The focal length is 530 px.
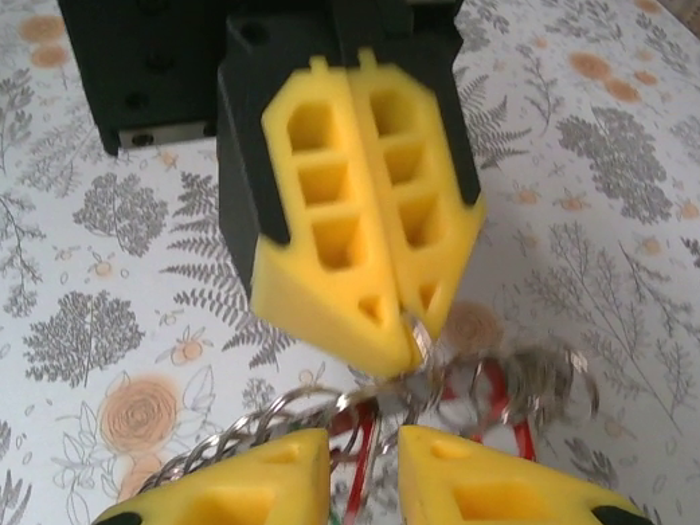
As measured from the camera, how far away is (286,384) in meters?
0.296

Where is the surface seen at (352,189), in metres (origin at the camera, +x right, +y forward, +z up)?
(0.001, 0.106, 0.015)

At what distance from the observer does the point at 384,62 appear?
0.112m

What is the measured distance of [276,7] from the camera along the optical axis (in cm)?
11.3

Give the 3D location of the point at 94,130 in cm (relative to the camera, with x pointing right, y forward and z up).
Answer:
(-18.9, 38.7, 9.8)

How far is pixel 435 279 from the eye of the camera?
0.361 ft

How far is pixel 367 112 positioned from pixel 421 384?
0.193ft

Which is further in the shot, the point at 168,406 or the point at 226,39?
the point at 168,406

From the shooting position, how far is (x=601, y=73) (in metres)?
0.492

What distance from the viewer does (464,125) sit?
11.6 centimetres

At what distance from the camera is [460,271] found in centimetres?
11.3

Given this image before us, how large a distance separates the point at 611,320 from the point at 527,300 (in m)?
0.057

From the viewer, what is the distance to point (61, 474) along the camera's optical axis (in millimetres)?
260

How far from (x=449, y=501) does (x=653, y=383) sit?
31.0 cm

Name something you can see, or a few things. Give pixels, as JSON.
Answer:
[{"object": "chain", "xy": [214, 446]}]

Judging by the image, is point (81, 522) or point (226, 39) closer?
point (226, 39)

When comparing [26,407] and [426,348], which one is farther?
[26,407]

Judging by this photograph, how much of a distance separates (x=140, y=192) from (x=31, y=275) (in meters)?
0.086
